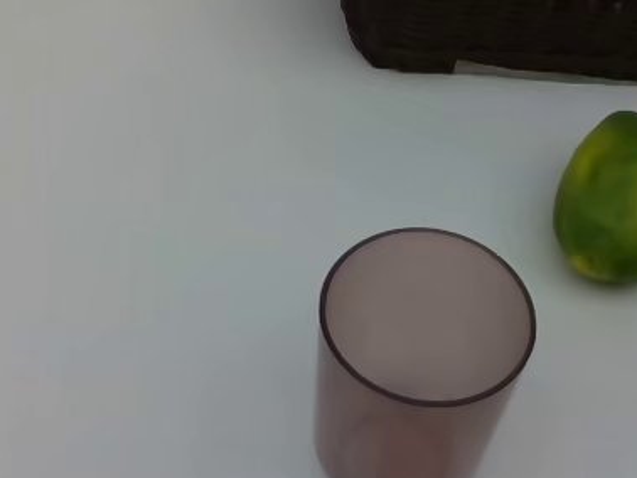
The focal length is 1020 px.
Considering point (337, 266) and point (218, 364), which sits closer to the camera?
point (337, 266)

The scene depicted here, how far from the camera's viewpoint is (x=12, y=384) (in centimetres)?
41.5

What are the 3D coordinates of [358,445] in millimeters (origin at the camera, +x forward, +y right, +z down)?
(344, 13, 70)

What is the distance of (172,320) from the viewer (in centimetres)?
43.9

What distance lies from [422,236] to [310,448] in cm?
10.9

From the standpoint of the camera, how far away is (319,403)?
366 mm

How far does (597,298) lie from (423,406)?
183 mm

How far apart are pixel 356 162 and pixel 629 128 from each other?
0.130 m

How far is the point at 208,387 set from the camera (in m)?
0.419

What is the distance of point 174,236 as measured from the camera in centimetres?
46.7

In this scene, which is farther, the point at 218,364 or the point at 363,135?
the point at 363,135

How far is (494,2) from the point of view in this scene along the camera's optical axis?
496 millimetres

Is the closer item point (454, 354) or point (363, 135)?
point (454, 354)

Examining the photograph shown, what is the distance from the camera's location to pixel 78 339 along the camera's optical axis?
1.411 ft

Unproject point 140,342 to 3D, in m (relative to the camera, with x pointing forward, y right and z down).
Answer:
(0.431, -0.075, 0.044)

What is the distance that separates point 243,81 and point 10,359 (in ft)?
0.628

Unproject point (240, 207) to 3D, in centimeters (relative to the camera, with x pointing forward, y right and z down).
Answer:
(48.0, -3.7, -1.5)

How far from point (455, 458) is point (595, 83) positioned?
27.8 centimetres

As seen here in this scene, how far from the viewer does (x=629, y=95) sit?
21.41 inches

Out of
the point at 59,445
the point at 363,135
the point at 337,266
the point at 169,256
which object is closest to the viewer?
the point at 337,266

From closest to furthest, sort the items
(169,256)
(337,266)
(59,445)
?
(337,266)
(59,445)
(169,256)

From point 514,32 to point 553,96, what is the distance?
45 millimetres

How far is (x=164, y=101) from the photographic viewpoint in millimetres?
520
